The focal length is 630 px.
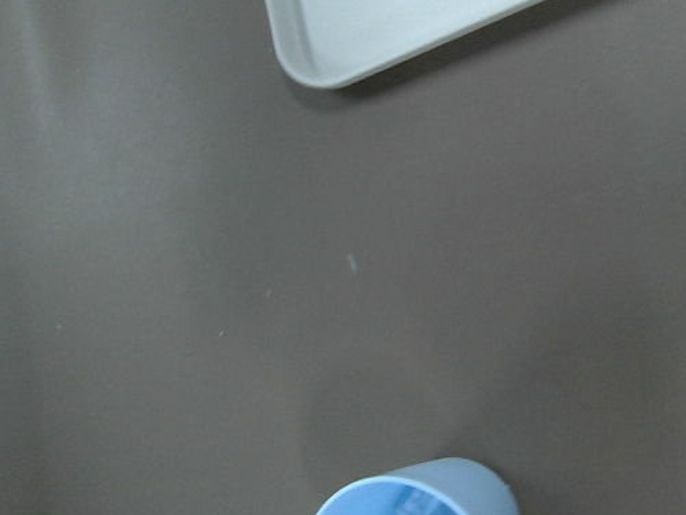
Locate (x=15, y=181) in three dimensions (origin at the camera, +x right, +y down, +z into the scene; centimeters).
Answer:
(-22.2, -5.1, 44.1)

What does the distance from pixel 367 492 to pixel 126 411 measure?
195mm

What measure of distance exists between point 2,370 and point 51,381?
0.153 feet

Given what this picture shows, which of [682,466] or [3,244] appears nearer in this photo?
[682,466]

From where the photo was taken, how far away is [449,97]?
1.010 ft

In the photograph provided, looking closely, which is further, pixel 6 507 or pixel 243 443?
pixel 6 507

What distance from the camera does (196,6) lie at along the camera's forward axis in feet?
1.259

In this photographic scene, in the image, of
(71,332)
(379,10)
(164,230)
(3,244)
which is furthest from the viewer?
(3,244)

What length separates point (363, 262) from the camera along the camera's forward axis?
0.321 meters

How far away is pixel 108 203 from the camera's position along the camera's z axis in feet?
1.317

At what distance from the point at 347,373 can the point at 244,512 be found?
0.321ft

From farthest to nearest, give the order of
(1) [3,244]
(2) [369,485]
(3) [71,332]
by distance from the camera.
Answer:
(1) [3,244] → (3) [71,332] → (2) [369,485]

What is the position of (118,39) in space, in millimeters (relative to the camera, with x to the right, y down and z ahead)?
(-141, -138, 410)

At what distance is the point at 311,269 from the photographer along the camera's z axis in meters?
0.334

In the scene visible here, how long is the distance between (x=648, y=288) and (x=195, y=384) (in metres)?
0.242

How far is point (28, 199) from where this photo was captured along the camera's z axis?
1.425 ft

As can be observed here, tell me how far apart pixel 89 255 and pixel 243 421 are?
15.0 cm

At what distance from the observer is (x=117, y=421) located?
38.4cm

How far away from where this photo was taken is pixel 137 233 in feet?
1.277

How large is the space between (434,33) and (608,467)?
0.216 meters

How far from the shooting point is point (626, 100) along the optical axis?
272mm

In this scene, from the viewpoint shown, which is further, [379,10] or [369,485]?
[379,10]

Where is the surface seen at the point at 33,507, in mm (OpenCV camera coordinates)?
(-197, 159, 409)
